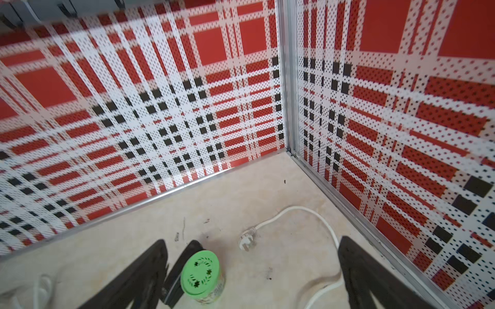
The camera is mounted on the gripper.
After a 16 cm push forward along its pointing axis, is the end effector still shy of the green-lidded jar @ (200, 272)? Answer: no
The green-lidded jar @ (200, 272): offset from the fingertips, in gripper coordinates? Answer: left 8.5 cm, down 22.6 cm and forward 11.9 cm
